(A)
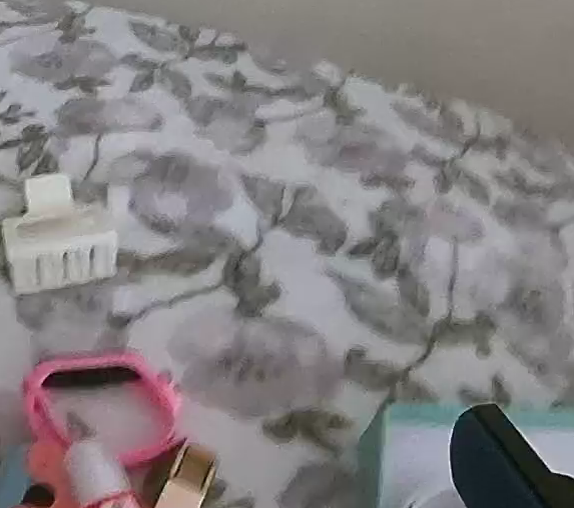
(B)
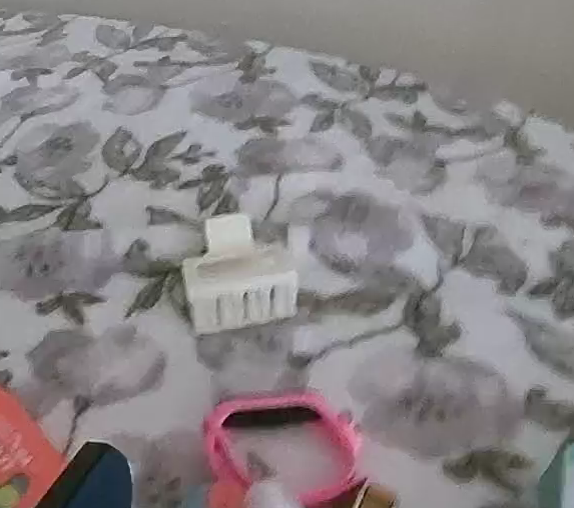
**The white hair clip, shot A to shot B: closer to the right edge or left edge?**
right edge

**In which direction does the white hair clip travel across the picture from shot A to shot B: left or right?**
right

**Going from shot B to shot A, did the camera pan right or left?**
right

